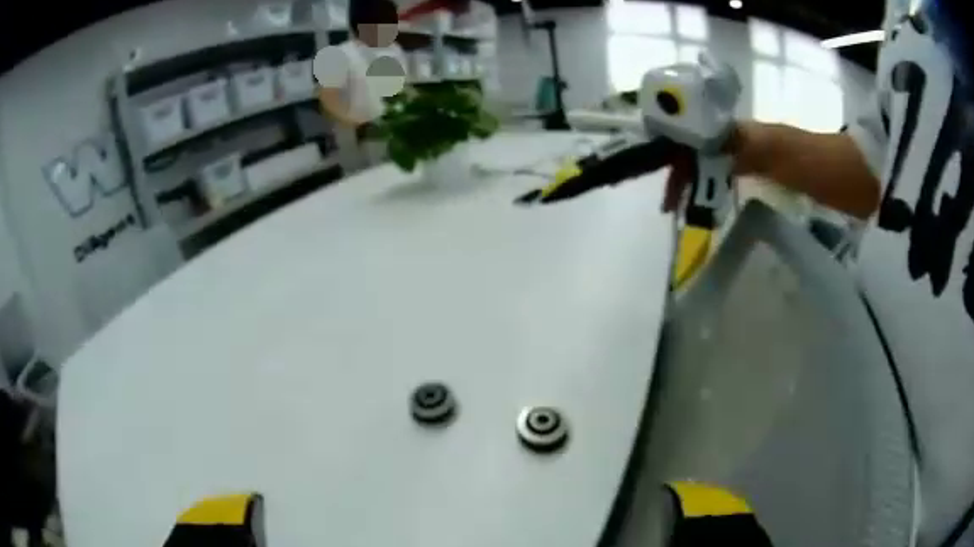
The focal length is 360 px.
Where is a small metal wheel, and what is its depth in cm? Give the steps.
Pixel: (542, 427)
Edges: (517, 430), (568, 430)
Apparent span = 568 - 517 = 51 px
Actual span ≈ 4.2 cm
Distance from the camera = focal length · actual span / apparent span = 360 · 4.2 / 51 = 29.6 cm
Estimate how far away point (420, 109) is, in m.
0.793
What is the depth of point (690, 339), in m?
0.330
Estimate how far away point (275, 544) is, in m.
0.229
